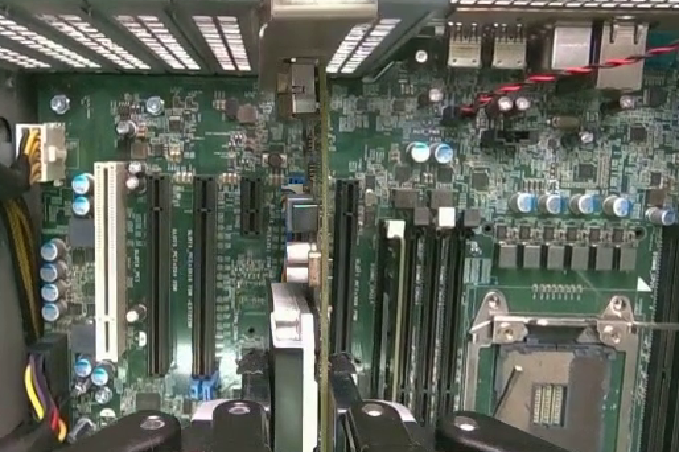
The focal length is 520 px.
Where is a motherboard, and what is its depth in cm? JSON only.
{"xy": [496, 234], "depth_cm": 22.9}
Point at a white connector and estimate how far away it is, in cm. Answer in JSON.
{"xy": [52, 132], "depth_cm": 21.3}
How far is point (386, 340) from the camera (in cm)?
22.1
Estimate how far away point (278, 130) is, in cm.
22.7
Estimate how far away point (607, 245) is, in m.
0.227
